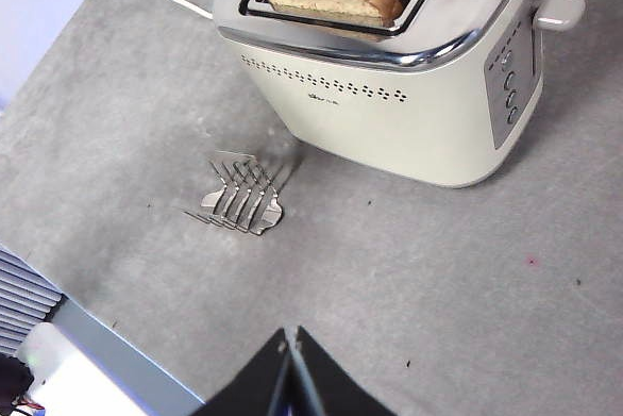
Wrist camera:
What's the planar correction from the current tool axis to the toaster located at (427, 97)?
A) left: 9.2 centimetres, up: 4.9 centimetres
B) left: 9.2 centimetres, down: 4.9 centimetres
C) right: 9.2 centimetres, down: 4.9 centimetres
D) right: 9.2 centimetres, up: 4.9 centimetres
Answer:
D) right: 9.2 centimetres, up: 4.9 centimetres
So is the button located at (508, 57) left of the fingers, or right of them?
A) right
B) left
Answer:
A) right
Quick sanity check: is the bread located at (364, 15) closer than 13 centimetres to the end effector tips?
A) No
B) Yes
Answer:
A) No
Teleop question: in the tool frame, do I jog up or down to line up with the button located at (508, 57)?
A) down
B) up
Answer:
B) up
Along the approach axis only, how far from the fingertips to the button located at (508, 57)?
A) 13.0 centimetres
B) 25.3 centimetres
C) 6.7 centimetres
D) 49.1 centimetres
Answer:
B) 25.3 centimetres
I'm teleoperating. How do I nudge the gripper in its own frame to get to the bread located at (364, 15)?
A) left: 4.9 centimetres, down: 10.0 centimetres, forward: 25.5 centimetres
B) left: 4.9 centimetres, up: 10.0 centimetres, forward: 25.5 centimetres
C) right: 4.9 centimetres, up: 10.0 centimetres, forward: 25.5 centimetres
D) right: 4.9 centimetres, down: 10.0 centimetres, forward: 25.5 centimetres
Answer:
C) right: 4.9 centimetres, up: 10.0 centimetres, forward: 25.5 centimetres
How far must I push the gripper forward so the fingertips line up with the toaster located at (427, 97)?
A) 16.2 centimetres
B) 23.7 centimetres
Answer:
B) 23.7 centimetres
